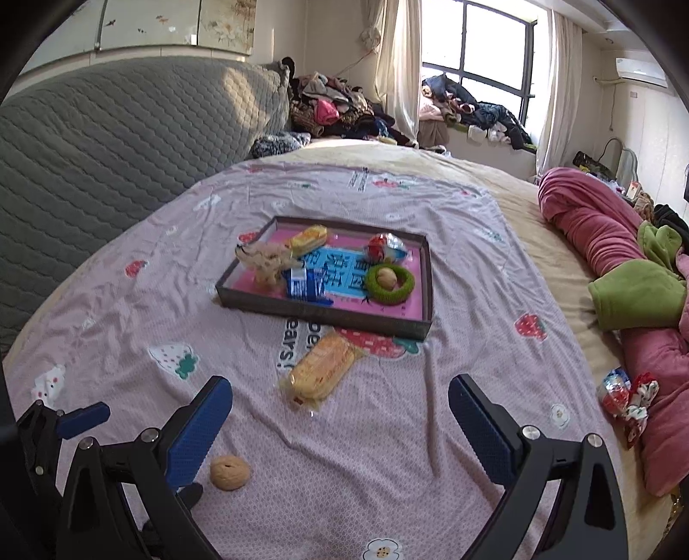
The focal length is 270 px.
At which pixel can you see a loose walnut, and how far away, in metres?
(229, 472), 0.171 metres

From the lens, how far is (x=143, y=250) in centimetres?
45.2

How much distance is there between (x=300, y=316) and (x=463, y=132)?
280.9cm

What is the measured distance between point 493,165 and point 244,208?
2.754 m

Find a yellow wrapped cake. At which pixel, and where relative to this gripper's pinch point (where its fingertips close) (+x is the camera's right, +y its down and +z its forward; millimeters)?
(323,368), offset (-20, 31, 132)

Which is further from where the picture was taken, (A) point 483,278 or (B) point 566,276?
(B) point 566,276

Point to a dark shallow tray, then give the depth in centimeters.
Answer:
(319, 310), 33.8 centimeters

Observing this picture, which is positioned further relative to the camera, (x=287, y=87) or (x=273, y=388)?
(x=287, y=87)

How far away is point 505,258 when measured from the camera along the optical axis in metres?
0.487

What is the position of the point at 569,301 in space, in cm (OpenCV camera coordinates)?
(48.6, 0.0, 41.0)

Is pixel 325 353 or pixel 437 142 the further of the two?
pixel 437 142

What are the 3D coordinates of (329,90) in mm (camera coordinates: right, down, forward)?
(-98, -1585, 1525)

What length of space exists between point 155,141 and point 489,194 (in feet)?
3.909

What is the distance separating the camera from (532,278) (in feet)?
1.452

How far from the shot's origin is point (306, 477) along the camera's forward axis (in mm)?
192

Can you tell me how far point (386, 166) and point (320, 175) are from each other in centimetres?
37.5

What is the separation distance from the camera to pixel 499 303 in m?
0.384

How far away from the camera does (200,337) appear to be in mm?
313

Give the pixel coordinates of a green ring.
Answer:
(390, 282)

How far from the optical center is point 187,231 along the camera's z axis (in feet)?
1.697

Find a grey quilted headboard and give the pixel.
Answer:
(108, 142)

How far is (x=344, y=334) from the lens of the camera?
337mm
